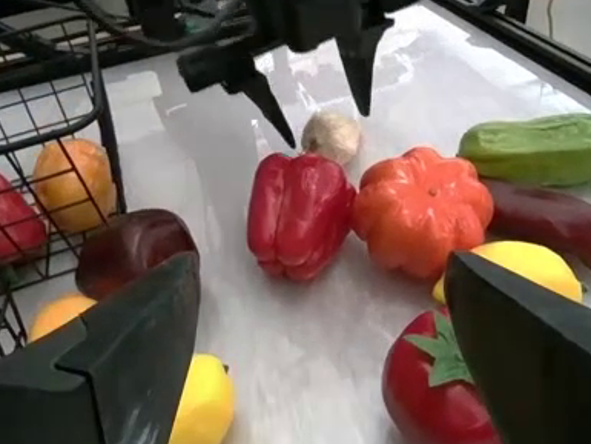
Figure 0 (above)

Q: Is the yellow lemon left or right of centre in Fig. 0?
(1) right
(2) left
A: (1)
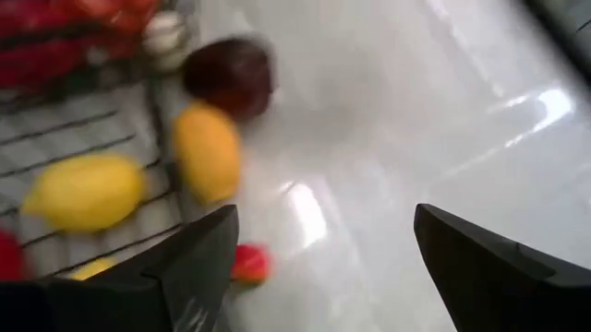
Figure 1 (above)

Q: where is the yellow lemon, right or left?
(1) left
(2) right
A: (1)
